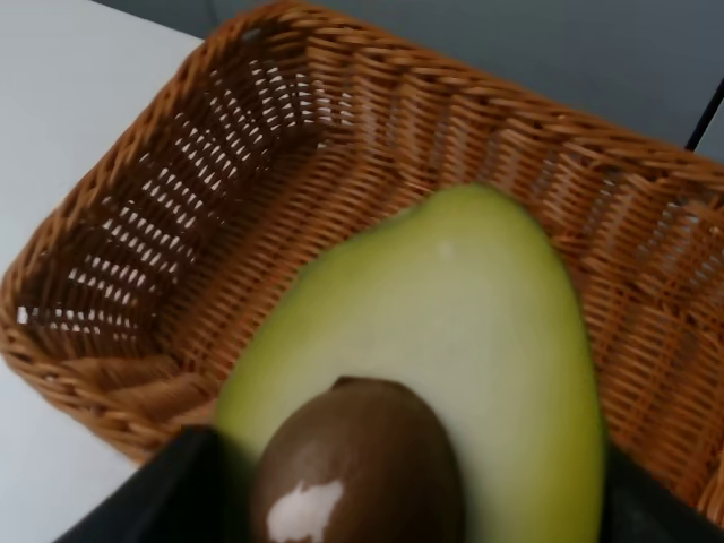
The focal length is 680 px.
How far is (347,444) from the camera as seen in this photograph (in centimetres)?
8.7

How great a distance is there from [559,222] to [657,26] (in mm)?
153

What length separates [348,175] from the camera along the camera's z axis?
13.40 inches

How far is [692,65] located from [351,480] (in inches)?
14.69

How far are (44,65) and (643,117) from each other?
0.356 metres

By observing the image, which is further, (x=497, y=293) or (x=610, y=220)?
(x=610, y=220)

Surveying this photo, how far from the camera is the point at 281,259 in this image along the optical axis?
12.89 inches

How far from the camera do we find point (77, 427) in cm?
30.1

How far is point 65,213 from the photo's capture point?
0.285 metres

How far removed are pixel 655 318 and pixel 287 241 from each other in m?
0.168

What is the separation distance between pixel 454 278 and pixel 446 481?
2.7 cm

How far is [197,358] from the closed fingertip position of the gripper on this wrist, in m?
0.203

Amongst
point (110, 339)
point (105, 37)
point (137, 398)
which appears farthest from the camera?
point (105, 37)

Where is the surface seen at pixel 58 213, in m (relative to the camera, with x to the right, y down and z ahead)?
(-0.125, -0.026, 0.285)

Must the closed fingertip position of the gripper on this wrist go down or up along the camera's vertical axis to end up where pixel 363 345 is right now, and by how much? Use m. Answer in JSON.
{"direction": "up", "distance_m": 0.021}

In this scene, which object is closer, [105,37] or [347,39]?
[347,39]

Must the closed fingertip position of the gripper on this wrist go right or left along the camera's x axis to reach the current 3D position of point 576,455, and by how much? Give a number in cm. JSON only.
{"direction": "right", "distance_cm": 2.4}

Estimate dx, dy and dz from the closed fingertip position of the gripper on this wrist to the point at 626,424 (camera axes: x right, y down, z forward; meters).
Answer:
(0.099, 0.027, 0.149)

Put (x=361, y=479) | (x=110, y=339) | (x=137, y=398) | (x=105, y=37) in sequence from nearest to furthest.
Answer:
(x=361, y=479)
(x=137, y=398)
(x=110, y=339)
(x=105, y=37)

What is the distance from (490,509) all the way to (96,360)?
0.216 meters

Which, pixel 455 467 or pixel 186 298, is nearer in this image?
pixel 455 467

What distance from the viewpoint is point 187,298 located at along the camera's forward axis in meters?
0.323

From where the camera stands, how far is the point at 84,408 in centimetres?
24.6

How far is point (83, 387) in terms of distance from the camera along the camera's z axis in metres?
0.247

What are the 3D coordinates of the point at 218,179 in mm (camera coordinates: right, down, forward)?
(-69, -47, 333)

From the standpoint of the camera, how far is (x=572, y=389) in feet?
0.302

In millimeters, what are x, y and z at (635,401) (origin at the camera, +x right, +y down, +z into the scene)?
(109, 50, 274)
